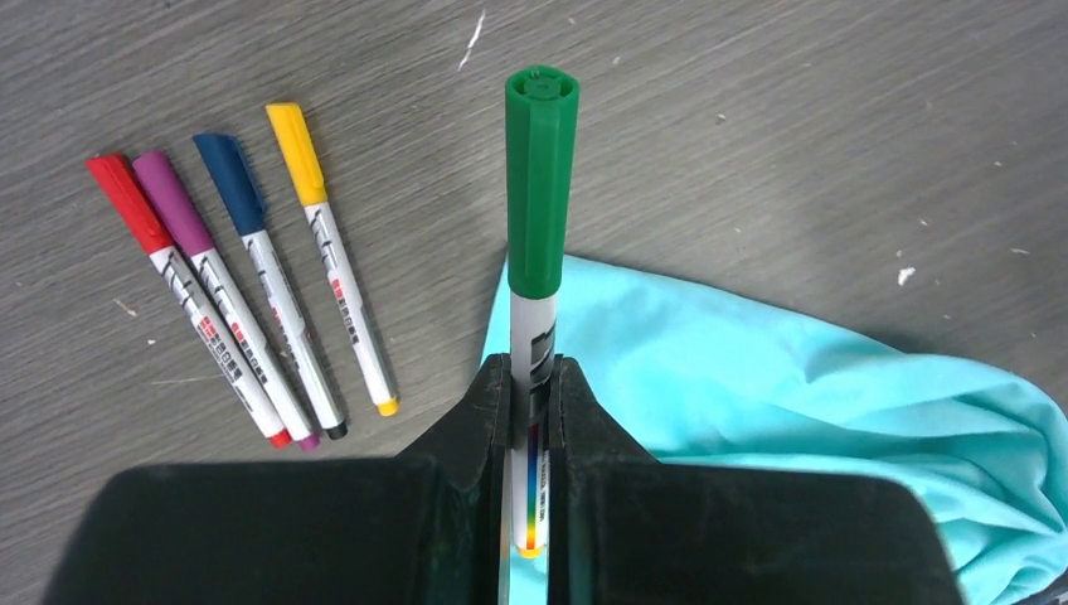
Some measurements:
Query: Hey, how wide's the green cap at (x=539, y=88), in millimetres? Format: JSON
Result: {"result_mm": 10}
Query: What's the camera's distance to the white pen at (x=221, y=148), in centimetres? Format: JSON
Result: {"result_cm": 21.2}
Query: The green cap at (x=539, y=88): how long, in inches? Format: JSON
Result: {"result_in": 1.6}
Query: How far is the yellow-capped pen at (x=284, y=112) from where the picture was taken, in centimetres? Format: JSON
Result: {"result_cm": 20.9}
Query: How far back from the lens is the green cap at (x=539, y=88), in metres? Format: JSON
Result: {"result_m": 0.084}
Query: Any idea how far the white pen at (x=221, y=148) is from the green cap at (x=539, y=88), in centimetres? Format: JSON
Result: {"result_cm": 18.1}
